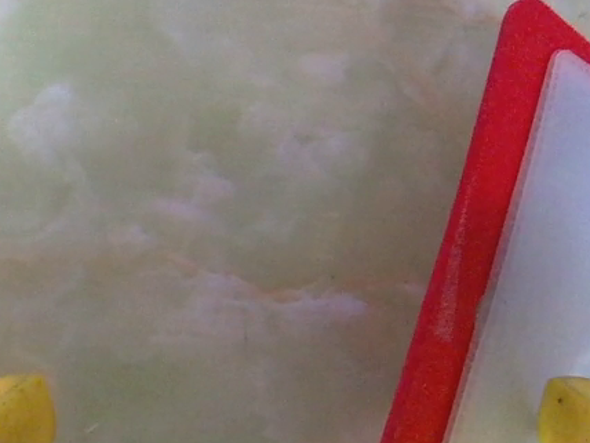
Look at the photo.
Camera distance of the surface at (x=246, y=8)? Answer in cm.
10.8 cm
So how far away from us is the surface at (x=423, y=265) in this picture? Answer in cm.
11.4 cm
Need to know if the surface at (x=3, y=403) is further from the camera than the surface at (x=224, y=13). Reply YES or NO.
NO
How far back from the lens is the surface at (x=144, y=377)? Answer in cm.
10.1 cm
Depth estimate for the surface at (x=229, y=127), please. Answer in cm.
10.6 cm
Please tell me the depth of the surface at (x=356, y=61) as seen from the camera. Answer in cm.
11.2 cm
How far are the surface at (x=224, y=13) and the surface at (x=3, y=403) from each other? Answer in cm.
7.9 cm
